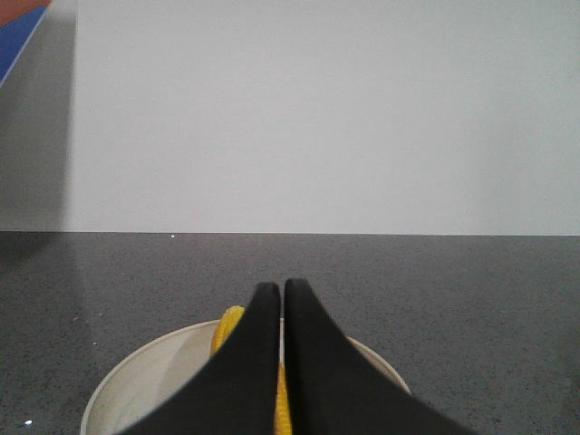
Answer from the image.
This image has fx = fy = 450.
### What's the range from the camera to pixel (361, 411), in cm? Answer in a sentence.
Pixel (361, 411) lies at roughly 6.1 cm from the camera.

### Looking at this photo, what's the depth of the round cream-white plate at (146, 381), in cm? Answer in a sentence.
The camera is separated from the round cream-white plate at (146, 381) by 31.4 cm.

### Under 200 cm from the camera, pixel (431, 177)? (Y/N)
Y

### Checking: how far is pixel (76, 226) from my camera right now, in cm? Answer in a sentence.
Pixel (76, 226) lies at roughly 67.2 cm from the camera.

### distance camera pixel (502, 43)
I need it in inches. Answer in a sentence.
The distance between the lens and pixel (502, 43) is 24.9 in.

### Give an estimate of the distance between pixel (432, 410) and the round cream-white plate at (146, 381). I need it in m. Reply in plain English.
Straight-line distance, pixel (432, 410) to the round cream-white plate at (146, 381): 0.293 m.

